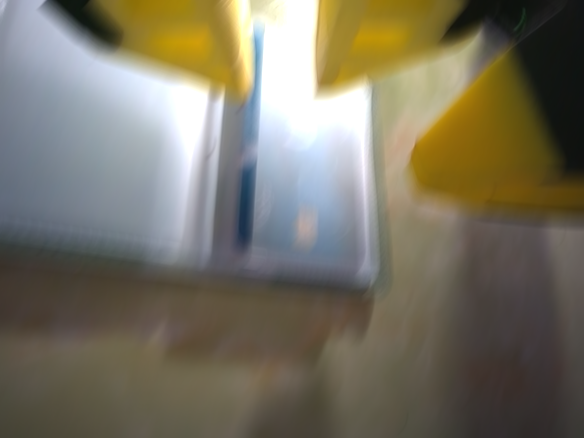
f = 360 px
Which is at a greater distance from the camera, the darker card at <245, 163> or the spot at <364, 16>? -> the darker card at <245, 163>
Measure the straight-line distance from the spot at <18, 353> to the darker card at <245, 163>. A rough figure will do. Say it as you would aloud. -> eight centimetres
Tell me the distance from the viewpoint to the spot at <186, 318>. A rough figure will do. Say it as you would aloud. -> eleven centimetres
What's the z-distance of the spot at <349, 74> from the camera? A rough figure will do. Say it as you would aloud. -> eight centimetres
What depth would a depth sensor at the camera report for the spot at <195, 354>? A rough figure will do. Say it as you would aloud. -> ten centimetres
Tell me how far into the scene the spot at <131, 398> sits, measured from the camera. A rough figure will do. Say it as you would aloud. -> nine centimetres
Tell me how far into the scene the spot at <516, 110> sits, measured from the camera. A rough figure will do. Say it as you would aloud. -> nine centimetres
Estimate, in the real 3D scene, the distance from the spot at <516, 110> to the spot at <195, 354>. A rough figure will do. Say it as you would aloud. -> eleven centimetres
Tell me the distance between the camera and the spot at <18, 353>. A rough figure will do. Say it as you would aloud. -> eight centimetres
